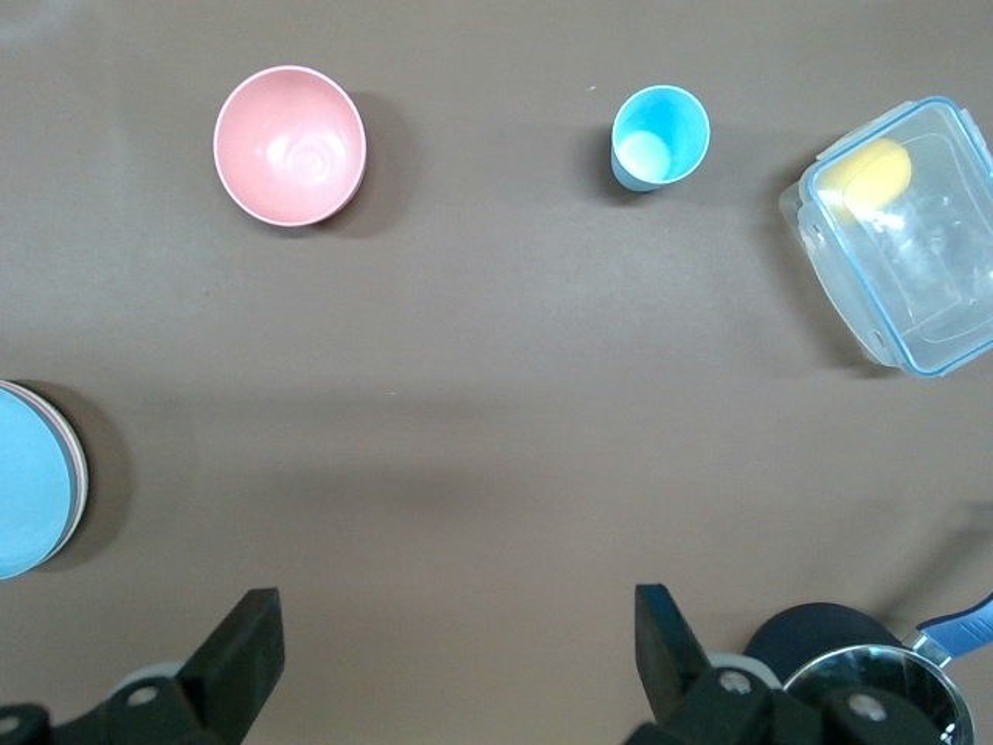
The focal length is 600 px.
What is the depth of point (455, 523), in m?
0.599
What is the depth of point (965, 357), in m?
0.488
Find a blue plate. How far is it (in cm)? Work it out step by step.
Pixel: (20, 480)
Edges: (44, 399), (44, 562)
Apparent size = 562 - 399 = 163 px
Actual size ~ 16.0 cm
Depth = focal length * actual size / apparent size = 600 * 16.0 / 163 = 58.9 cm
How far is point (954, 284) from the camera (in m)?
0.493
